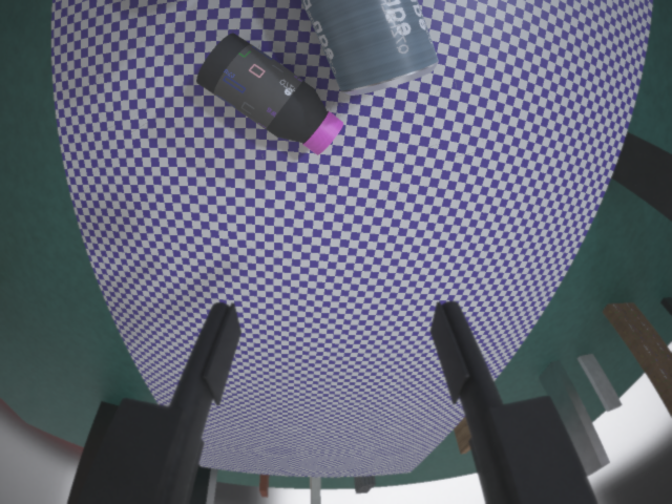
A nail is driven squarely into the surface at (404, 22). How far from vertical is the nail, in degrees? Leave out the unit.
24
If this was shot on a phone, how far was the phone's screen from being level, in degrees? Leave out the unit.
34
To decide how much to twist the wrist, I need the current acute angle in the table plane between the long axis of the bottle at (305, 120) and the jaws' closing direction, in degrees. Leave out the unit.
40
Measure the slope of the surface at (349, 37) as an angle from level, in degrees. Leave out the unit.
33
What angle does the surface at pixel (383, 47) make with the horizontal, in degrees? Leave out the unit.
6
